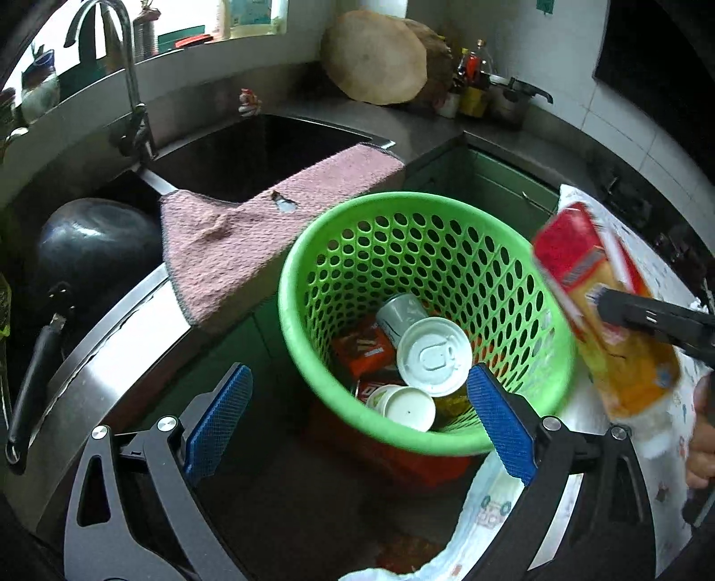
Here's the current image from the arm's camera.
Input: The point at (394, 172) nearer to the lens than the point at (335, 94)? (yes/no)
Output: Yes.
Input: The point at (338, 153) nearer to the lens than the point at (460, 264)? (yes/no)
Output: No.
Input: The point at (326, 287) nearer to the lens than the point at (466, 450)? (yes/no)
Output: No.
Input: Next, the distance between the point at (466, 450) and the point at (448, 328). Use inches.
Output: Around 7.4 inches.
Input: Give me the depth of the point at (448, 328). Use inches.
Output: Around 12.3 inches.
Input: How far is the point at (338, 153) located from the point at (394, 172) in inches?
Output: Around 3.7 inches.
